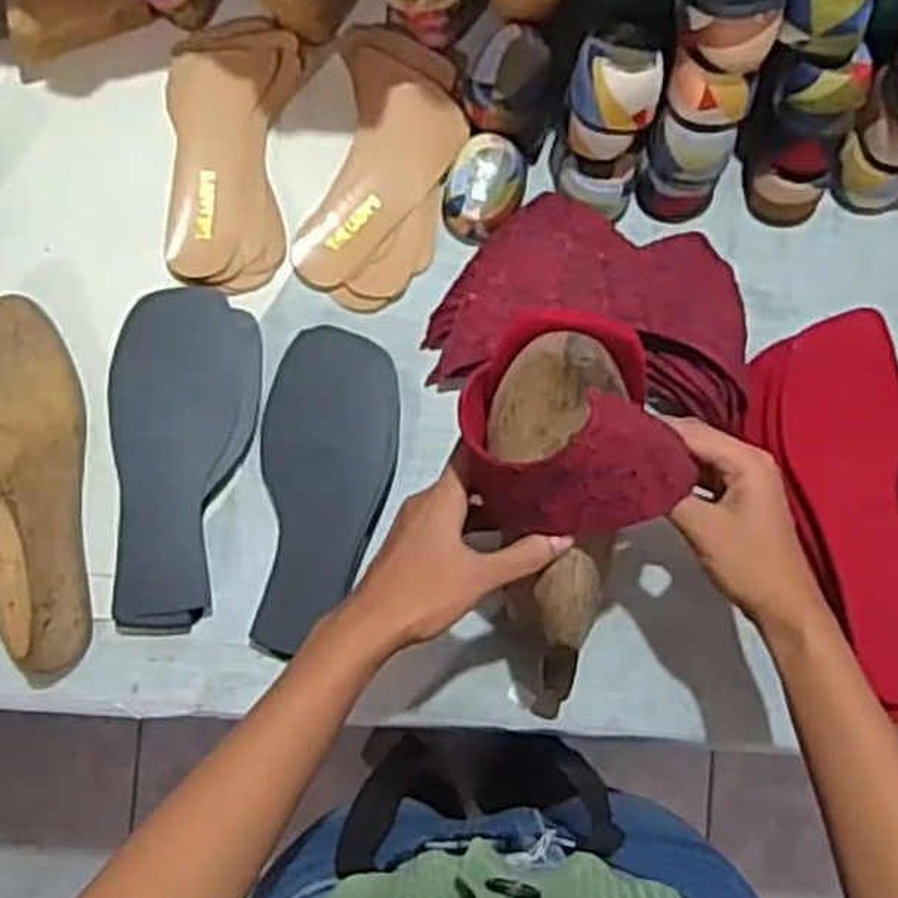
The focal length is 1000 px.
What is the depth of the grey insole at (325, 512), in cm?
66.0
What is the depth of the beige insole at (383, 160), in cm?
68.3
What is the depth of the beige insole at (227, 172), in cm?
67.4
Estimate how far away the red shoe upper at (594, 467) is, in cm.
49.6
